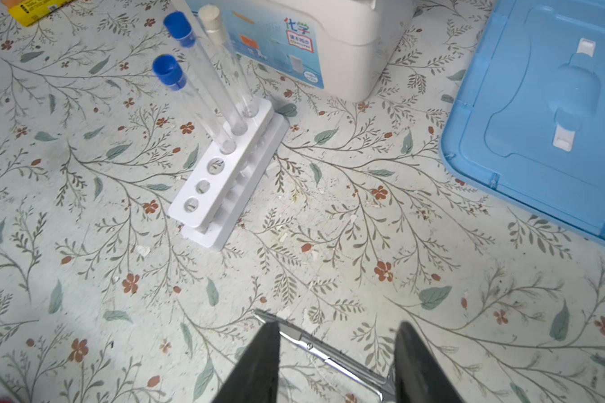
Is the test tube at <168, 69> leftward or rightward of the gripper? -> left
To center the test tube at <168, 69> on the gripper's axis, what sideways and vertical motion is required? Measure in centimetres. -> left 10.5 / up 5.1
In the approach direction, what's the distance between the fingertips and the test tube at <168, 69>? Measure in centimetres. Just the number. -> 13.8
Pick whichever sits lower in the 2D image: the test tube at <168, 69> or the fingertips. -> the fingertips
